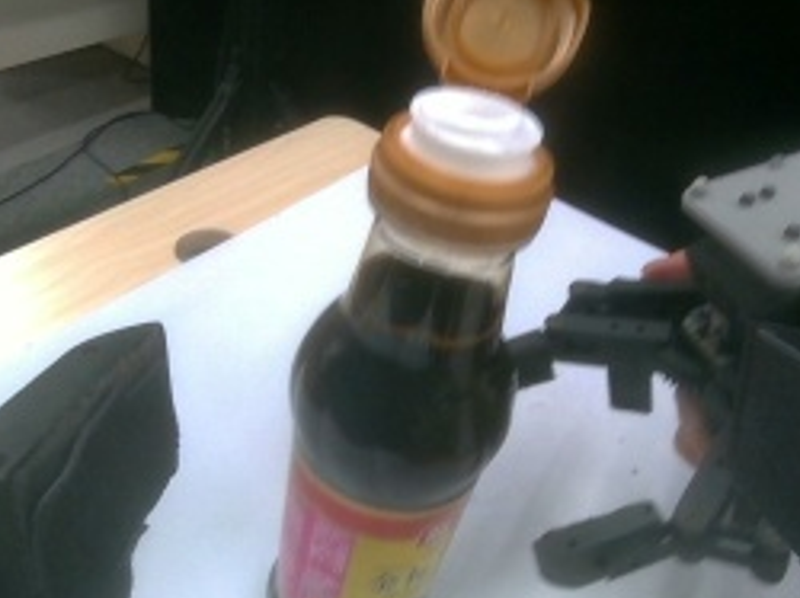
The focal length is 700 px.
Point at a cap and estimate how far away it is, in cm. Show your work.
Position in the image: (510, 4)
Opposite edges: (424, 17), (587, 17)
Apparent size = 587 - 424 = 163 px
True size: about 3.9 cm
Distance = focal length * true size / apparent size = 700 * 3.9 / 163 = 16.7 cm
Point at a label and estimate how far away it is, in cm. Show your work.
Position in the image: (356, 564)
Opposite edges: (283, 546), (430, 580)
Apparent size = sqrt((430 - 283)^2 + (580 - 546)^2) = 151 px
True size: about 5.1 cm
Distance = focal length * true size / apparent size = 700 * 5.1 / 151 = 23.6 cm
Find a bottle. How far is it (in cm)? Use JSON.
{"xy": [404, 372], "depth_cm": 17.5}
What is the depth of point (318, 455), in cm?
19.5
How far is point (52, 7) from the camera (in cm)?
154.0
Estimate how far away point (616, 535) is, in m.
0.213
